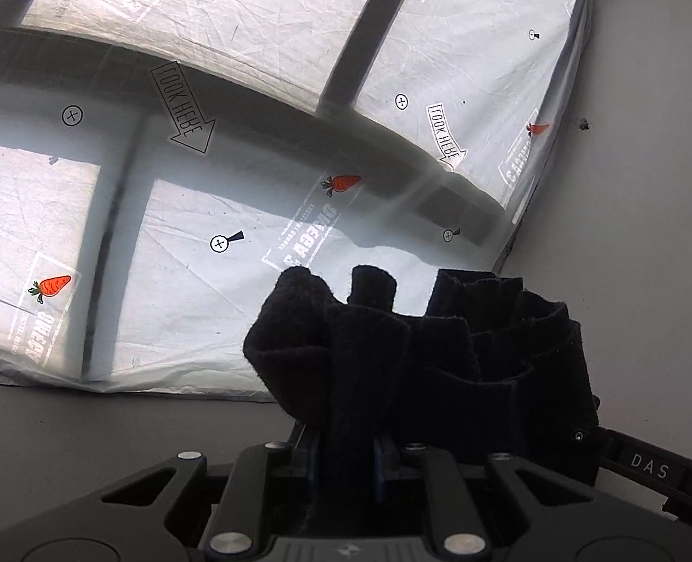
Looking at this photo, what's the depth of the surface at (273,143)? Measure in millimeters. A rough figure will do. 560
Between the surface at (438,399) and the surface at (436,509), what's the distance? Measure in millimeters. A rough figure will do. 75
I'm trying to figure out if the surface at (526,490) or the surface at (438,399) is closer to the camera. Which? surface at (526,490)
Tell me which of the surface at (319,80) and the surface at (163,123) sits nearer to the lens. surface at (163,123)
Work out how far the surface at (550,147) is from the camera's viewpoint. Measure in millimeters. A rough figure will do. 870
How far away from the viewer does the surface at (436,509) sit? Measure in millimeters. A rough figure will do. 64
